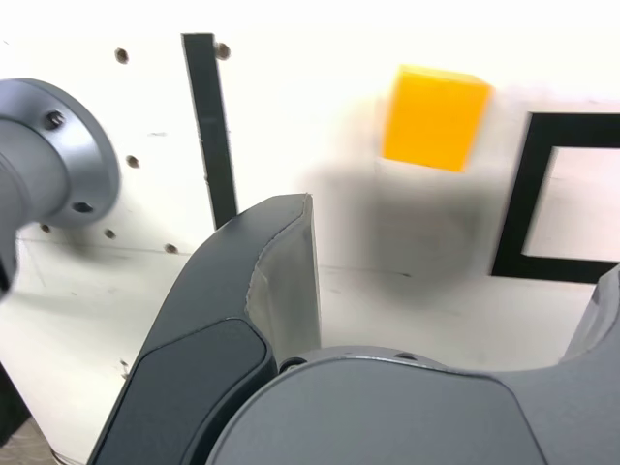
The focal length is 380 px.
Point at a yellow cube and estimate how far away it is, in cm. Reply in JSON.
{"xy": [435, 116], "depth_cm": 17.1}
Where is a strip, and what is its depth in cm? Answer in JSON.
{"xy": [211, 136], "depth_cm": 23.9}
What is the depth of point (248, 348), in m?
0.070
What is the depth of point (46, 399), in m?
0.439
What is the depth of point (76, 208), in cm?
26.4
